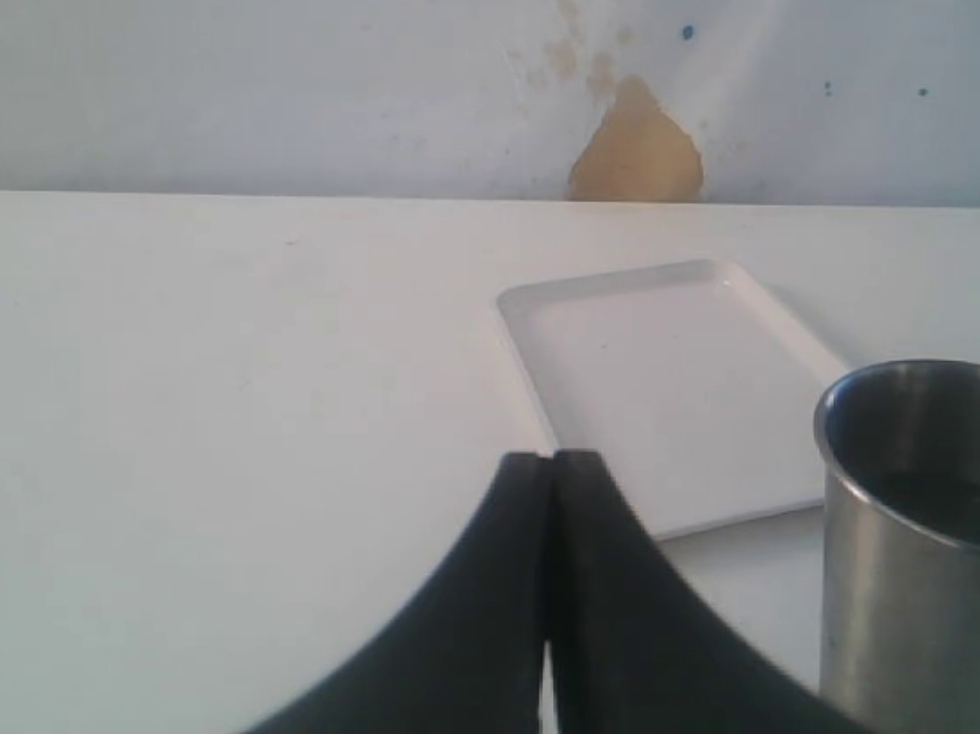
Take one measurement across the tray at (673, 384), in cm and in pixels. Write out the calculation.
Actual span: about 17.9 cm
Edge pixels: (547, 423), (845, 357)
Span in pixels = sqrt((845 - 547)^2 + (423 - 357)^2) = 305 px
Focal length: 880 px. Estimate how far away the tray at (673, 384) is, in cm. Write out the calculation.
Depth = focal length * actual span / span in pixels = 880 * 17.9 / 305 = 51.6 cm
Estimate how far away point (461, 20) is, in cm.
71.5
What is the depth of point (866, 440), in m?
0.279
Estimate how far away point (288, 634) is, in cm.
35.6
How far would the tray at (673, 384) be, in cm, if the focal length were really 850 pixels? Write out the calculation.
Depth = focal length * actual span / span in pixels = 850 * 17.9 / 305 = 49.9 cm
